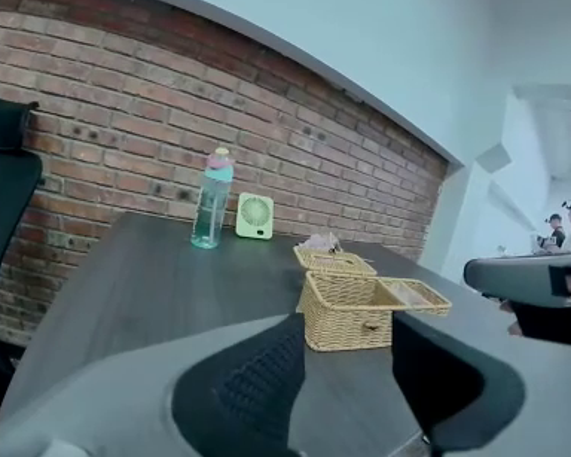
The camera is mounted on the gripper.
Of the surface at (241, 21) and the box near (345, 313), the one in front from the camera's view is the box near (345, 313).
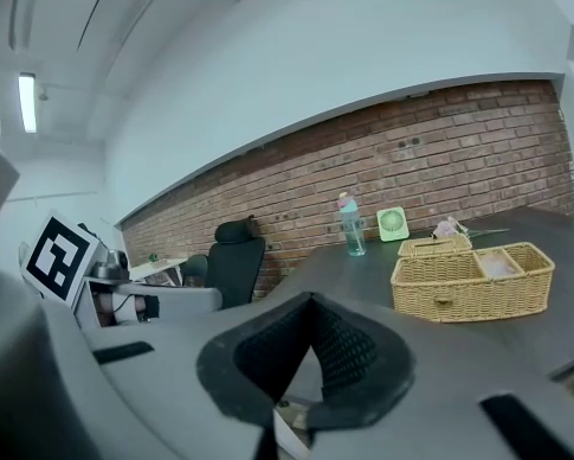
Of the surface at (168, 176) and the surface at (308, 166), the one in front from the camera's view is the surface at (308, 166).
